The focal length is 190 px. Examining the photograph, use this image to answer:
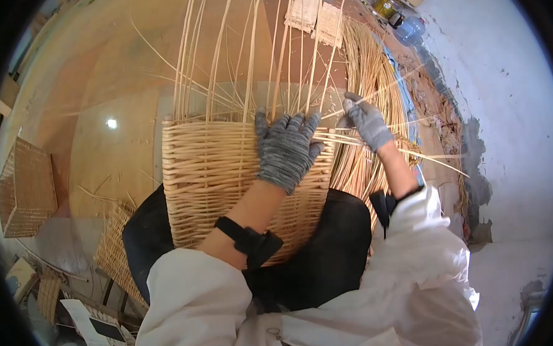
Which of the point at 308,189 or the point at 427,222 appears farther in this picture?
the point at 308,189

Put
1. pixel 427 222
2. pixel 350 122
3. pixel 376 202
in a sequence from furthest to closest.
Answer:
pixel 350 122 → pixel 376 202 → pixel 427 222

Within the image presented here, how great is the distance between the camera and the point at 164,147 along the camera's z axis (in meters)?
0.26

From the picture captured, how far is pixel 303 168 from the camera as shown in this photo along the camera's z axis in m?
0.30

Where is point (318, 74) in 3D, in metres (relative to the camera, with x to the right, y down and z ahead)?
(0.229, -0.541, 0.927)

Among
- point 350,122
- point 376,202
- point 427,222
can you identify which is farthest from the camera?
point 350,122

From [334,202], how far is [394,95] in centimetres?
92.4

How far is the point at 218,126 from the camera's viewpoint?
28.8cm

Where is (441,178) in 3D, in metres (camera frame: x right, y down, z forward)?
(1.235, 0.032, 1.038)

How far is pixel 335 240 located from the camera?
34.1cm

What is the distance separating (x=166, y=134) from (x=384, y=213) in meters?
0.39

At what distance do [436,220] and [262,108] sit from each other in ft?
1.13

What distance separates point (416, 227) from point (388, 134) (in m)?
0.16

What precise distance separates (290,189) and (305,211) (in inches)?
4.94

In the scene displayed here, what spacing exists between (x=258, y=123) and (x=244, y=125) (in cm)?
2.5

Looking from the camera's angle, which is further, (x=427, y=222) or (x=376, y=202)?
(x=376, y=202)

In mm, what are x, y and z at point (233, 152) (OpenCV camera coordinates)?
(-72, -34, 311)

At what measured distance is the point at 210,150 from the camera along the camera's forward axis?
0.30 m

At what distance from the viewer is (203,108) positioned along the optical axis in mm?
741

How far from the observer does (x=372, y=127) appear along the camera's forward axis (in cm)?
29.3

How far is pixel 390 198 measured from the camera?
298 millimetres

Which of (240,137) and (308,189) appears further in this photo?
(308,189)

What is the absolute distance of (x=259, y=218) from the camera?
269 millimetres
